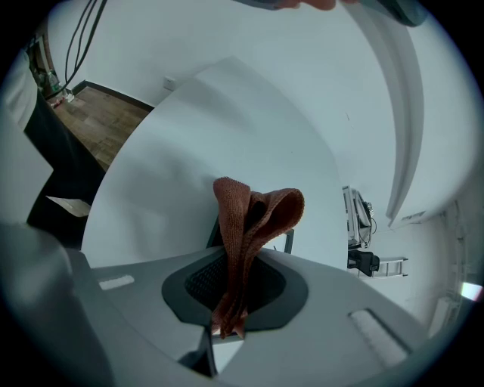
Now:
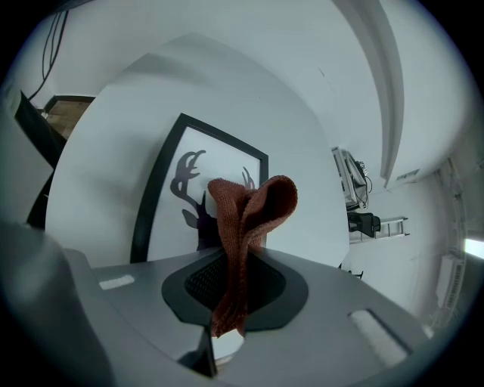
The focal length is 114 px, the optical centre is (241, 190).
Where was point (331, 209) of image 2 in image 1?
[334, 259]
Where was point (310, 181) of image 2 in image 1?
[321, 237]
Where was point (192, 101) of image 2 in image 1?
[235, 168]
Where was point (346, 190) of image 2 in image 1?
[350, 230]
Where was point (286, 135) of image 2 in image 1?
[309, 194]
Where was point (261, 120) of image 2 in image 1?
[291, 182]
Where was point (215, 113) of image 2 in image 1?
[255, 182]
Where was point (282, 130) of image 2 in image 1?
[306, 189]
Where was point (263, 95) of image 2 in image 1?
[294, 147]
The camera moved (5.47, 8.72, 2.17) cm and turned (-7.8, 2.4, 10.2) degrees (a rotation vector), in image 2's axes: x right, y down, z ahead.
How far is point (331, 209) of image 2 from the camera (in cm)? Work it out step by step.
Same point in image 1: (334, 259)
Lens distortion: too large to triangulate
Estimated depth ≈ 36.6 cm
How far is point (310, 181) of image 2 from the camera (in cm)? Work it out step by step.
Same point in image 1: (321, 237)
Lens distortion: too large to triangulate
Estimated depth ≈ 29.9 cm
